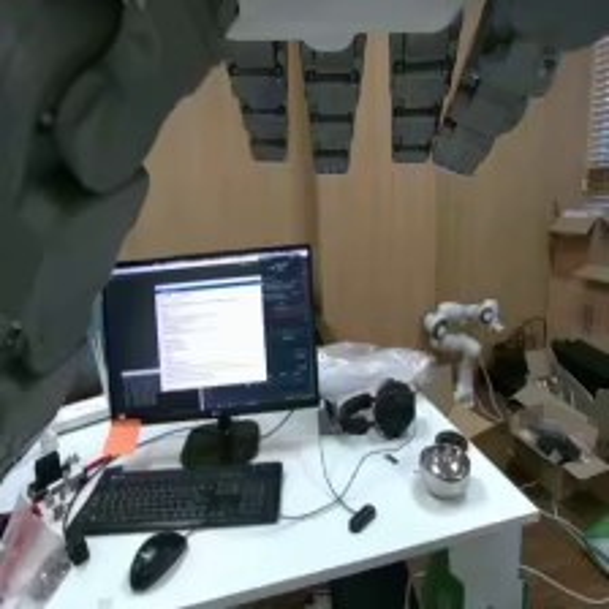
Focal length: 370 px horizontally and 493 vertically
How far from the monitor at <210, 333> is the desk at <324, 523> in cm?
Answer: roughly 46 centimetres
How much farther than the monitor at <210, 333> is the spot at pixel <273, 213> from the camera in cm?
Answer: roughly 173 centimetres
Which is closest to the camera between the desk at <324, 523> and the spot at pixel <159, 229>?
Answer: the desk at <324, 523>
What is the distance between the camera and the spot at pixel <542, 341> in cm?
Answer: roughly 324 centimetres
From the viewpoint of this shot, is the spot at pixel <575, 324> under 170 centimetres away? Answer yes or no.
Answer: no
